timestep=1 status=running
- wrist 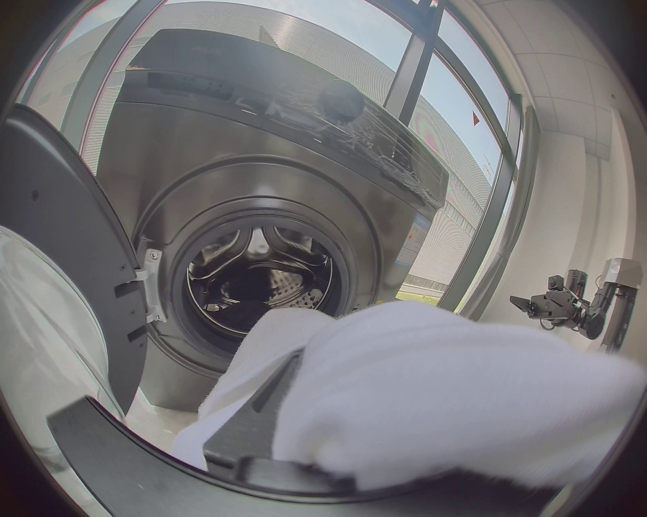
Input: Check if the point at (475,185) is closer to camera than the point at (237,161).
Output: no
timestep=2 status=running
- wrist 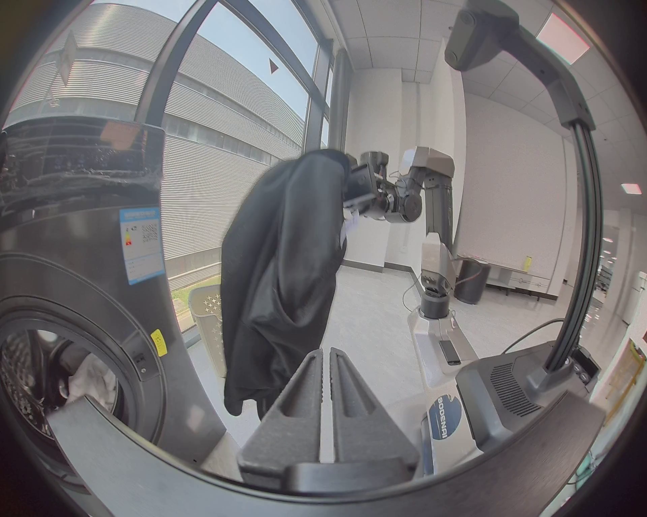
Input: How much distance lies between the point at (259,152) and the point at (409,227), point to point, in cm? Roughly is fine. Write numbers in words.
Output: two hundred nine centimetres
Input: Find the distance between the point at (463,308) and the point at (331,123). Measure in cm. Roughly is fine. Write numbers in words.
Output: two hundred fifty-three centimetres
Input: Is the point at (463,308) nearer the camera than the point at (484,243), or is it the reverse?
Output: the point at (463,308)
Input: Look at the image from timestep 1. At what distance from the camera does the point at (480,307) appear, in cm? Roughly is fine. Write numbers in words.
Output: one hundred fifty-two centimetres
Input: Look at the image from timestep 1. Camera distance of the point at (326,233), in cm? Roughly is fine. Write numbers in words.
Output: twenty-eight centimetres
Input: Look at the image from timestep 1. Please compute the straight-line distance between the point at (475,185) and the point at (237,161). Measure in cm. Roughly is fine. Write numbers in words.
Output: one hundred eighty-one centimetres
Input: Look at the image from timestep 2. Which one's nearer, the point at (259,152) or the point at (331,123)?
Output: the point at (259,152)
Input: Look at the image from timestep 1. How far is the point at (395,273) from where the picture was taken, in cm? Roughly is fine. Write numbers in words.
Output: thirty-seven centimetres
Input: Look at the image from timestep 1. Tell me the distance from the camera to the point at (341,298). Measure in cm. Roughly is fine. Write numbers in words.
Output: thirty-five centimetres
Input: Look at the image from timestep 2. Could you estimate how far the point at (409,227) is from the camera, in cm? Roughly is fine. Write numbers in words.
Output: two hundred thirty centimetres
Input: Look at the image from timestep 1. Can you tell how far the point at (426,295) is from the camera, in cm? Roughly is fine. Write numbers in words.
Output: one hundred thirty-seven centimetres
